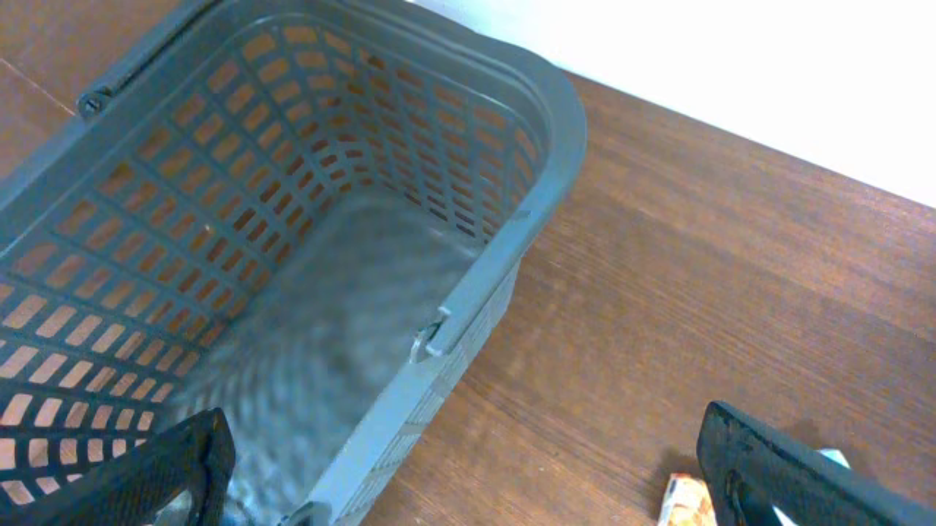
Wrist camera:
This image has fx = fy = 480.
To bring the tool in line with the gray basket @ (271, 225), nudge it left.
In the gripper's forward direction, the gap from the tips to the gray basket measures 37.5 centimeters.
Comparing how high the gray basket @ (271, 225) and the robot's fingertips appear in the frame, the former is higher.
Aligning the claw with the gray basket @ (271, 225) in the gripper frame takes 20.0 centimeters left and 10.3 centimeters down.
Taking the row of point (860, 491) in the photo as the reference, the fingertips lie above it.
